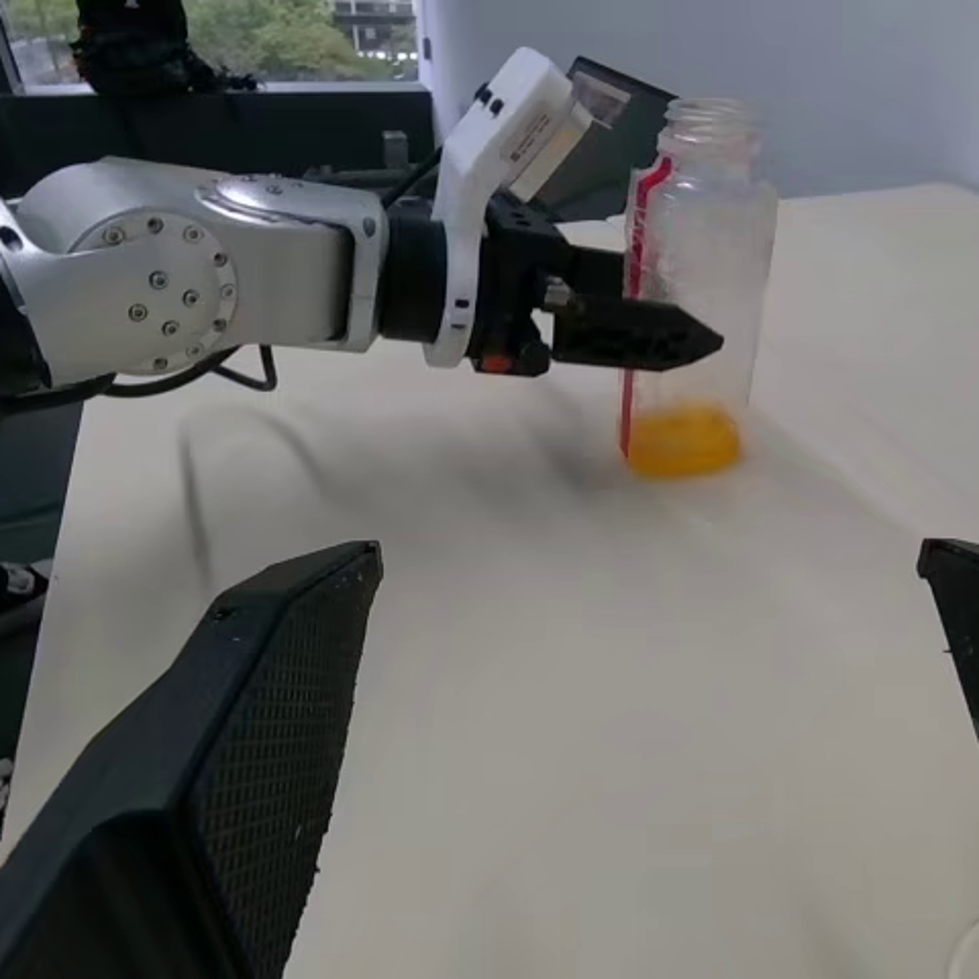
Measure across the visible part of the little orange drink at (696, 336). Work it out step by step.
Physical span ≈ 15.9 cm
Opposite edges: (691, 476), (707, 101)
Span in pixels = √((707 − 691)² + (476 − 101)²) = 375 px
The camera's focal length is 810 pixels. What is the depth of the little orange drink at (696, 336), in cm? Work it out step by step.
Depth = focal length × physical span ÷ span in pixels = 810 × 15.9 ÷ 375 = 34.3 cm
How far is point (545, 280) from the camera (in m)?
0.311
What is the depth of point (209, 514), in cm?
34.6
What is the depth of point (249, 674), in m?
0.067
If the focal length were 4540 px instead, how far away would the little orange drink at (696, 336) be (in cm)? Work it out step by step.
Depth = focal length × physical span ÷ span in pixels = 4540 × 15.9 ÷ 375 = 192.5 cm
